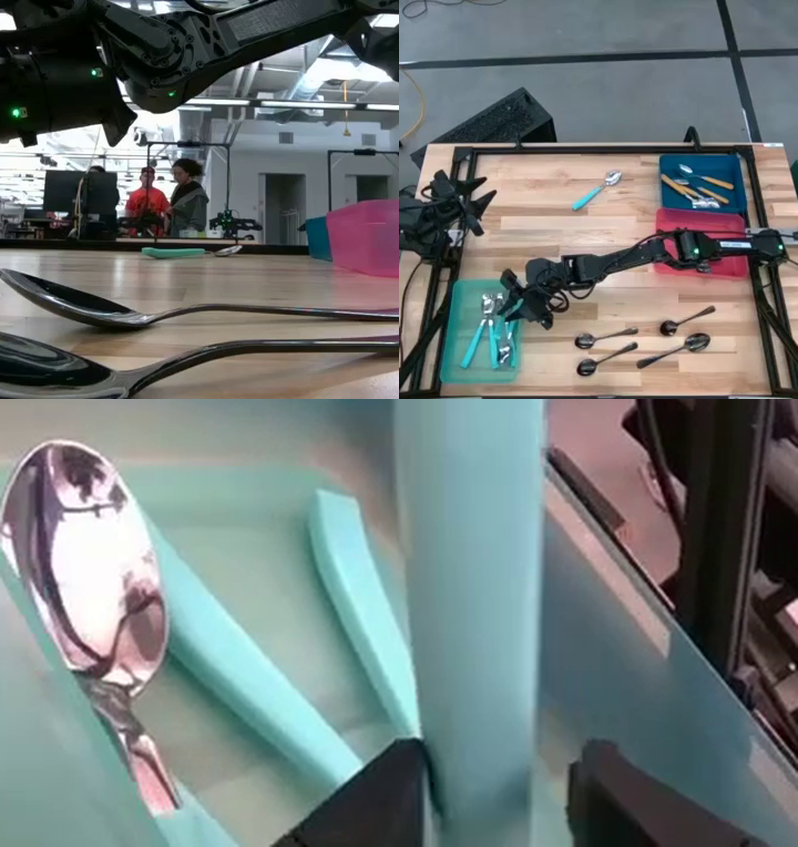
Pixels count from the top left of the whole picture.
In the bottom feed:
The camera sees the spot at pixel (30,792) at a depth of 0.121 m.
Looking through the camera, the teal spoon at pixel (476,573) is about 0.087 m away.
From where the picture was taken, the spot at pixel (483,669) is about 0.092 m away.
